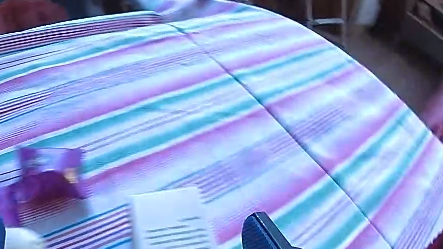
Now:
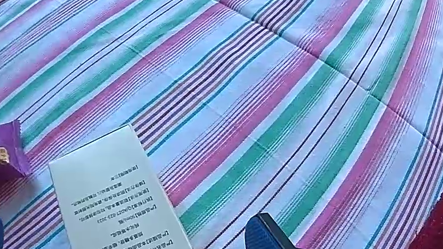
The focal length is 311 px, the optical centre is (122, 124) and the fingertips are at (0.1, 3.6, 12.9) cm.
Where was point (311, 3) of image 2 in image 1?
[332, 128]
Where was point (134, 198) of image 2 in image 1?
[194, 238]
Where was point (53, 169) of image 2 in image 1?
[137, 200]
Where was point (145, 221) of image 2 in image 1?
out of view
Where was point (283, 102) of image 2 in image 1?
[296, 199]
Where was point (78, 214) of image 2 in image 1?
[149, 240]
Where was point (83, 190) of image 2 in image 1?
[156, 223]
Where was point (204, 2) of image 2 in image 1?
[252, 104]
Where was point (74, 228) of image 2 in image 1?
out of view
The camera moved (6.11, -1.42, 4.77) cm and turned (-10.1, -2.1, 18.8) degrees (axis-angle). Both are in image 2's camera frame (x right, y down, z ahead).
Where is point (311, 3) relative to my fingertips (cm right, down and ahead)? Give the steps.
In image 1: (332, 128)
Lens distortion: too large to triangulate
Depth by eye ~ 24.4 cm
Right of the camera ~ 18.3 cm
Down from the camera ~ -11.7 cm
From the fingertips = (right, down, depth) - fingertips = (18.3, -11.7, 24.4) - (0.1, 3.6, 12.9) = (18.2, -15.3, 11.5) cm
Between the fingers? no
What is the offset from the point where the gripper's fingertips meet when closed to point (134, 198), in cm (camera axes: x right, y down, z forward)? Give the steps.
In image 1: (194, 238)
Lens distortion: too large to triangulate
Depth by eye ~ 13.9 cm
Right of the camera = (x - centre x) * depth / focal length = (134 - 122) * 13.9 / 311 = 0.5 cm
Down from the camera = (y - centre y) * depth / focal length = (198 - 124) * 13.9 / 311 = 3.3 cm
From the fingertips = (right, down, depth) - fingertips = (0.5, 3.3, 13.9) - (0.1, 3.6, 12.9) = (0.4, -0.3, 1.0) cm
Between the fingers? maybe
